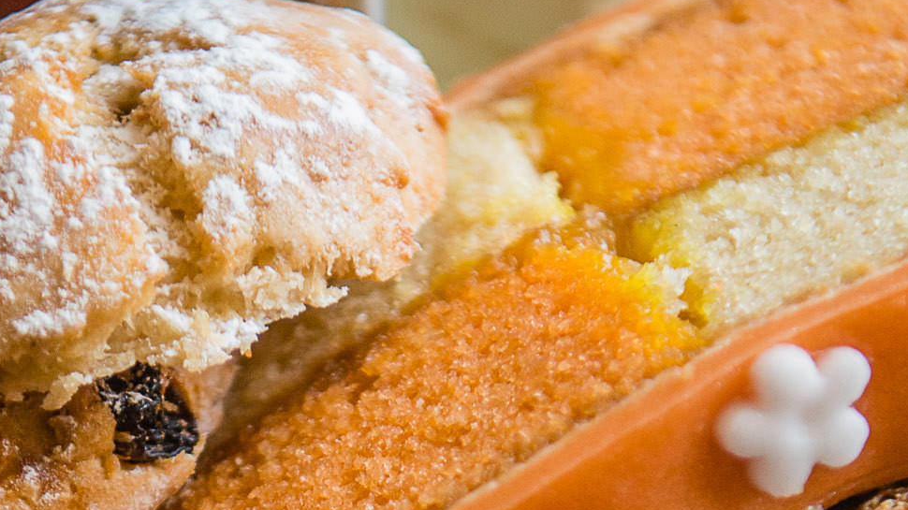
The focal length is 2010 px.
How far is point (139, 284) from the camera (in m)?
0.135
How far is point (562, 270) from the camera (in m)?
0.158
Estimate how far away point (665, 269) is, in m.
0.158
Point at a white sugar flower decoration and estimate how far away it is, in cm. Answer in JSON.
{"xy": [797, 415], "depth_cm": 14.9}
